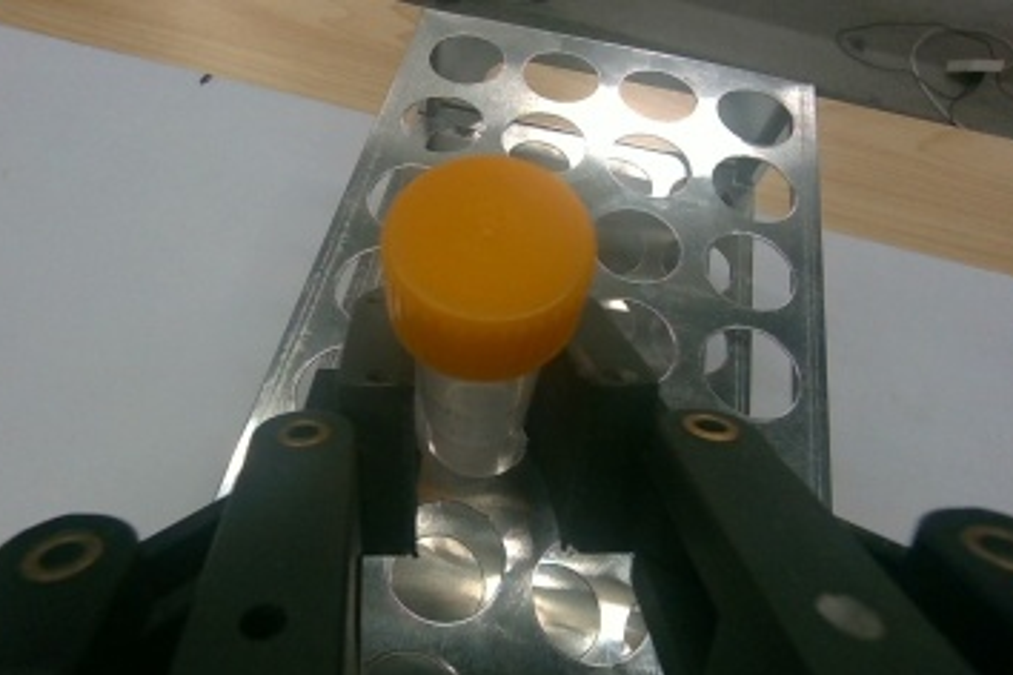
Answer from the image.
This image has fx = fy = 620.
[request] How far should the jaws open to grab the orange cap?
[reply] 0.7 in.
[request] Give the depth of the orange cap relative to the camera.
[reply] 2.0 in.
